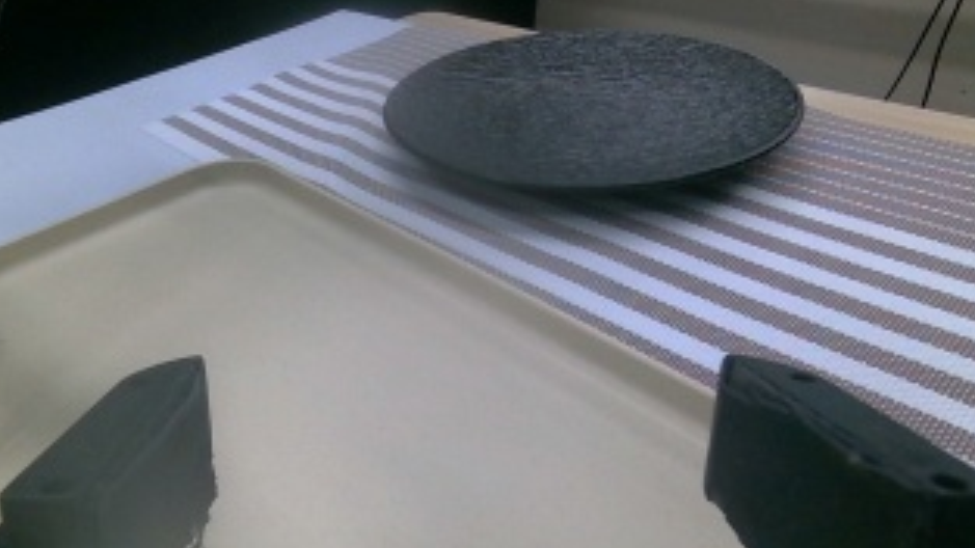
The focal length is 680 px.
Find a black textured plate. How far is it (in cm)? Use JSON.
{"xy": [593, 110], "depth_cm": 36.7}
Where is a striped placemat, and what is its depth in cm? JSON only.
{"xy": [855, 263], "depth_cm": 26.0}
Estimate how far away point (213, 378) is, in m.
0.24
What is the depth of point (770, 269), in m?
0.26
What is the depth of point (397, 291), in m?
0.27
